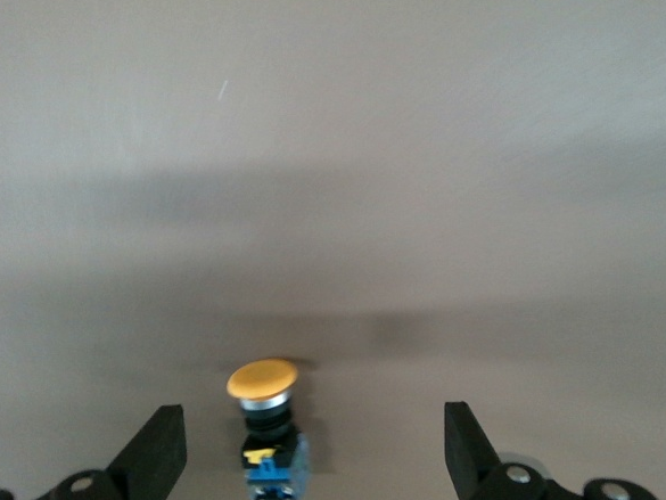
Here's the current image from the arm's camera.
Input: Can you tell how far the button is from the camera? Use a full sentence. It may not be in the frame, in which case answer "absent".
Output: The depth of the button is 25.5 centimeters.
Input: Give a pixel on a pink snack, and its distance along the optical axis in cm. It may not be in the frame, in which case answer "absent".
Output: absent
